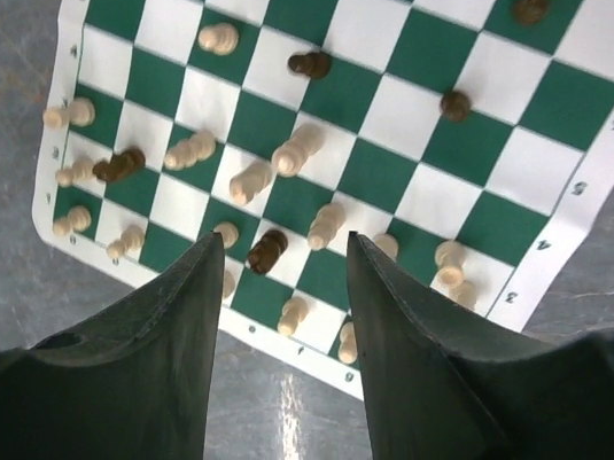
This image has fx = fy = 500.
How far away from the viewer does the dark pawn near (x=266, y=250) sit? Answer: 11 in
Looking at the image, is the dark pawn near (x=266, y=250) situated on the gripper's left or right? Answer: left
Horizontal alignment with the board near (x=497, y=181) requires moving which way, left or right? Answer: right
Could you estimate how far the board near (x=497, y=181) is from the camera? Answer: 10 in
